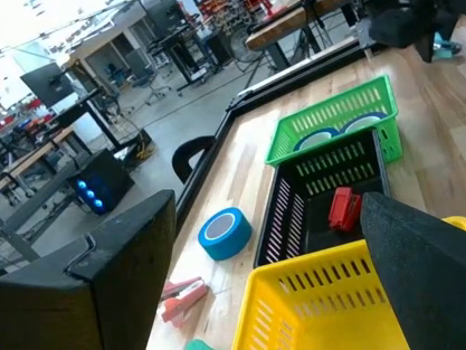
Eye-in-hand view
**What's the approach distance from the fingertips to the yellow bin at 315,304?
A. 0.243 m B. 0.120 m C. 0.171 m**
B.

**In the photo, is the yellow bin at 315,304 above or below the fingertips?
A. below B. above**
A.

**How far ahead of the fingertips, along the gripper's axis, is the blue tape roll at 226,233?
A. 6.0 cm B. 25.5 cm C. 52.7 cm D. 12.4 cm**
B.

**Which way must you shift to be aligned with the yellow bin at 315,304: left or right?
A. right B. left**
A.

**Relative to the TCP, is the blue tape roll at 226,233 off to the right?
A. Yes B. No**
B.

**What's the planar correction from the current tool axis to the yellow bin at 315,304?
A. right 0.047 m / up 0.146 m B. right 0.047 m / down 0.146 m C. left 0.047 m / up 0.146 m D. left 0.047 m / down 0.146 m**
B.

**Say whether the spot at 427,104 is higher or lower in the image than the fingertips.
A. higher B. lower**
A.

